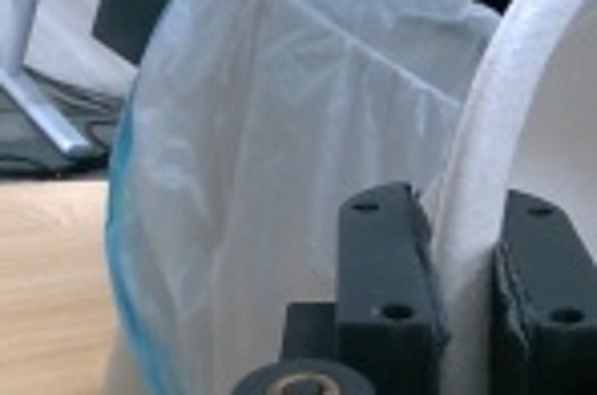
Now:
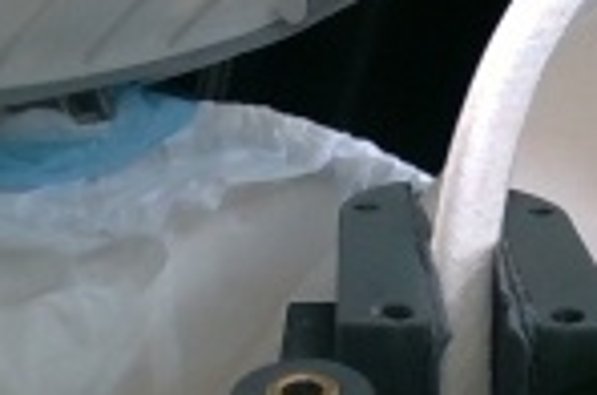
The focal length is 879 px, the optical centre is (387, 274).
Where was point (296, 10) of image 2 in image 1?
out of view
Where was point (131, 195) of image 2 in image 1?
out of view
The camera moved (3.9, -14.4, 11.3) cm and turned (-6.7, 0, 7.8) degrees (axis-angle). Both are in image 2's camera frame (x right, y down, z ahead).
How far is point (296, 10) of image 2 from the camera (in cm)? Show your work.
Match in image 1: out of view, so can't triangulate
Estimated depth ≈ 29.5 cm
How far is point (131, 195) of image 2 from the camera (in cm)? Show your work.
Match in image 1: out of view, so can't triangulate
Estimated depth ≈ 26.9 cm
